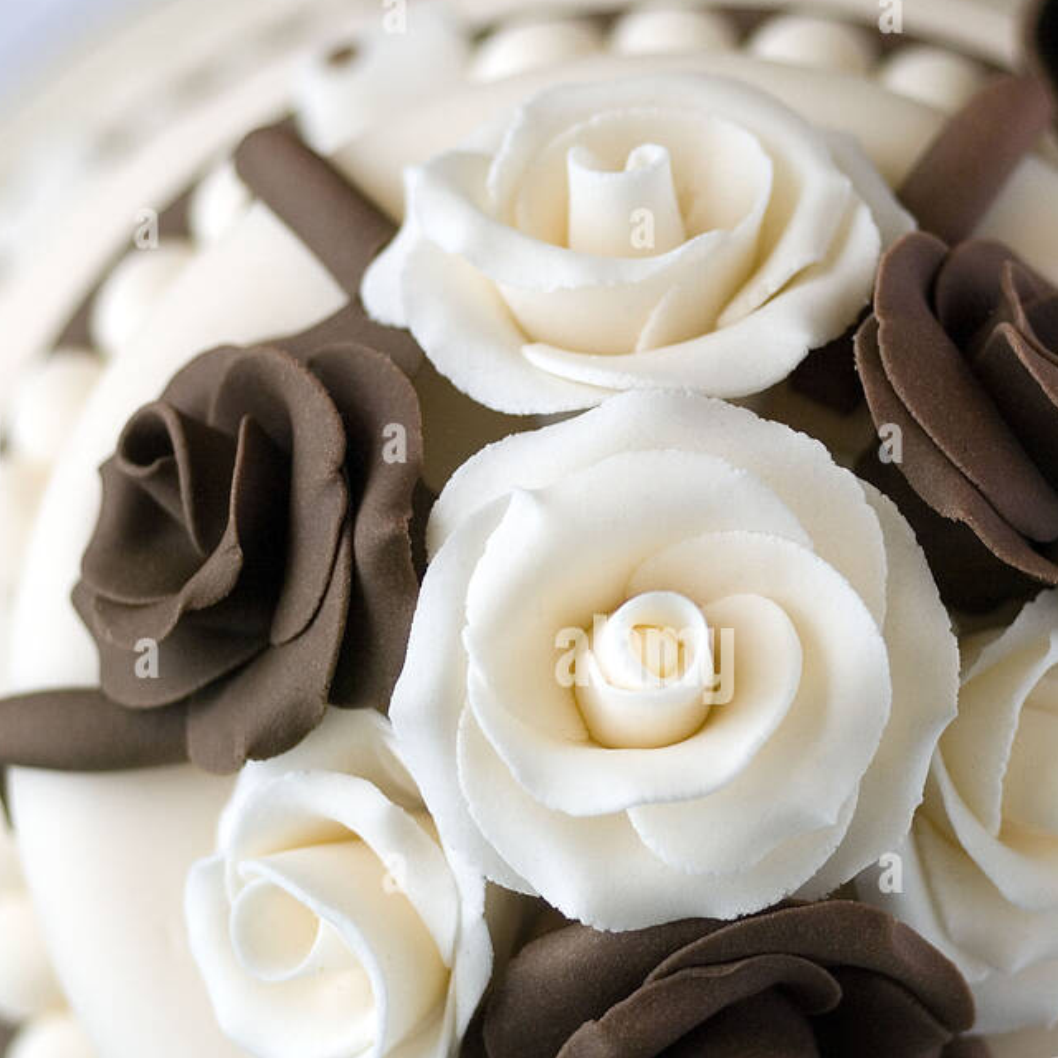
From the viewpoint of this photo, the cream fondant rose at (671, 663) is 19 centimeters away.
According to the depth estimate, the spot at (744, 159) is 22 centimeters from the camera.
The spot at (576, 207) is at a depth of 22 centimeters.
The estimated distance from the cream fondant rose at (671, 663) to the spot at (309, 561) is 4 centimeters.
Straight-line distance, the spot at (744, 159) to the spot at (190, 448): 5 centimeters.
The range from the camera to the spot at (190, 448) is 22 centimeters.
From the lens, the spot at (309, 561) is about 21 centimeters away.
